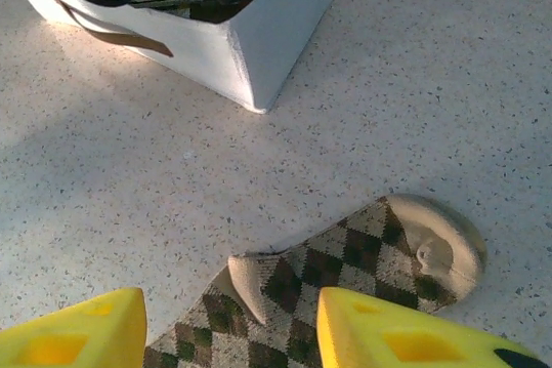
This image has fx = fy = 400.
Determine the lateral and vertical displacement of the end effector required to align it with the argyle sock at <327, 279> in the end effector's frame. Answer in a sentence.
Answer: In the gripper's own frame, pointing the fingers straight at the argyle sock at <327, 279> calls for a shift of 6.6 cm right and 11.7 cm down.
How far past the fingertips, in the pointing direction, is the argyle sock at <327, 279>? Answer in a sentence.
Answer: Measured along the approach axis, the fingertips are short of the argyle sock at <327, 279> by 13.6 cm.
